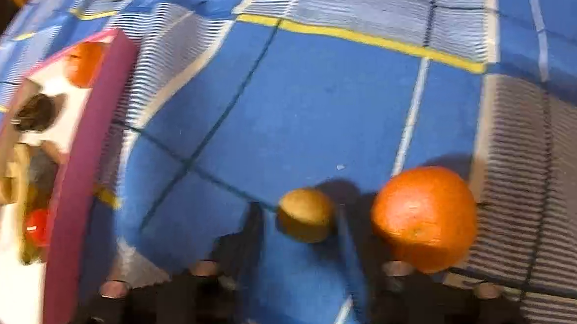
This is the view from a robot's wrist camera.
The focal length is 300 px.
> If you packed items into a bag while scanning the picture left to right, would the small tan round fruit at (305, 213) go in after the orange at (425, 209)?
No.
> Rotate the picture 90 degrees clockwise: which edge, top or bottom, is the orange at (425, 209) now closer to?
Bottom.
